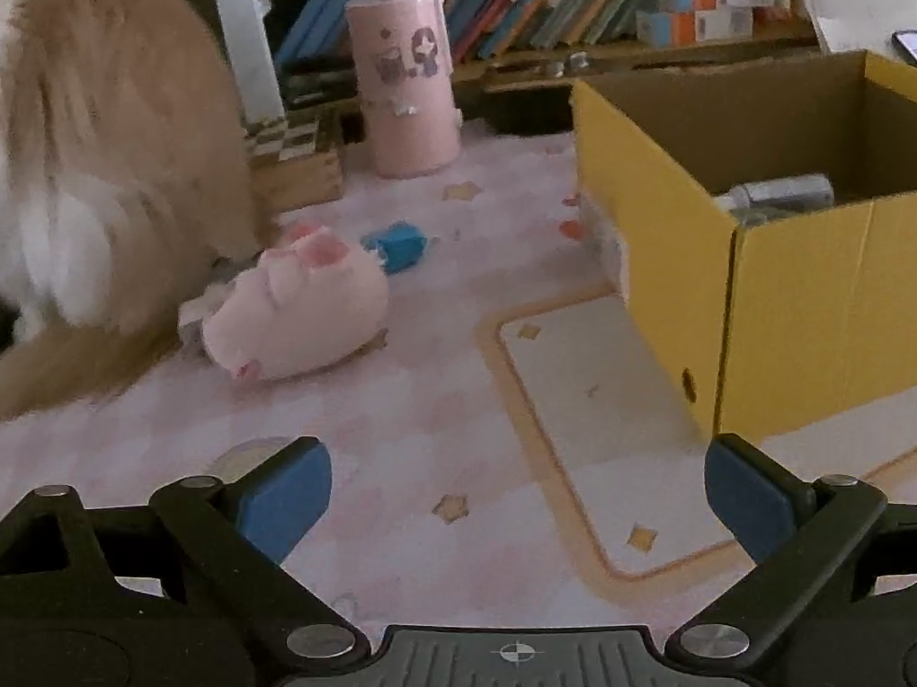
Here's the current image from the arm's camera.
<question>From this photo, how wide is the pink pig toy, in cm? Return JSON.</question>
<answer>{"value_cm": 7}</answer>
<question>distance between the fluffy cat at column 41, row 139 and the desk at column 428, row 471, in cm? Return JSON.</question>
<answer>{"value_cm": 31}</answer>
